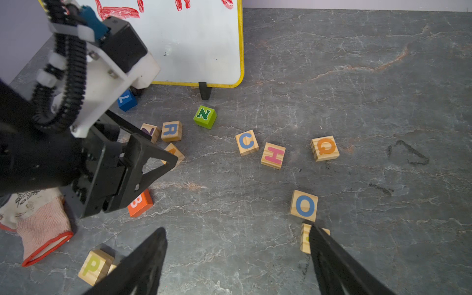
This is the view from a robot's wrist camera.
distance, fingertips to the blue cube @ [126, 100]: 334 millimeters
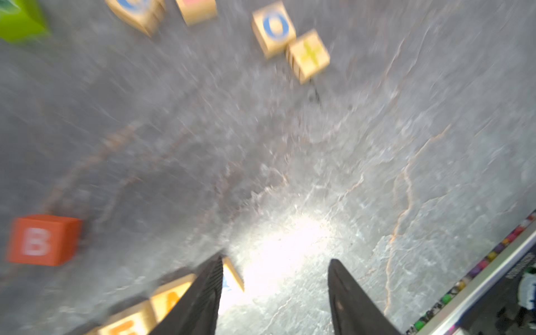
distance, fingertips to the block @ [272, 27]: 177 millimeters
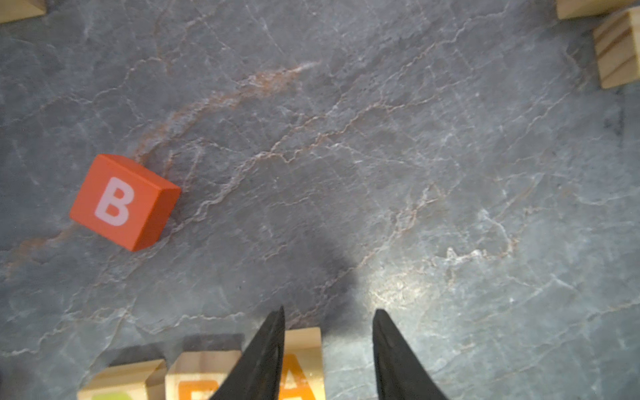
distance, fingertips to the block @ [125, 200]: 95 millimeters
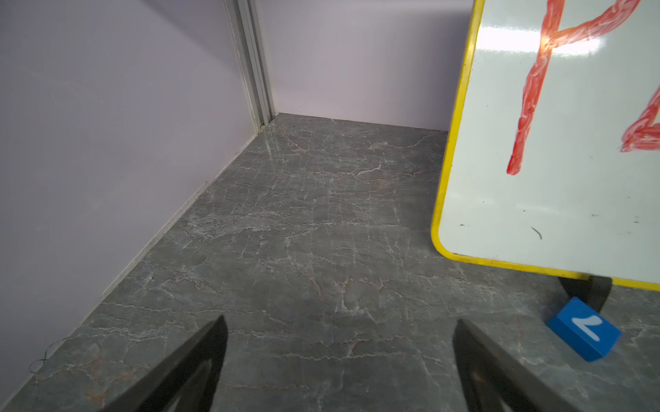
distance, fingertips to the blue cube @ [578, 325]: 184 millimeters
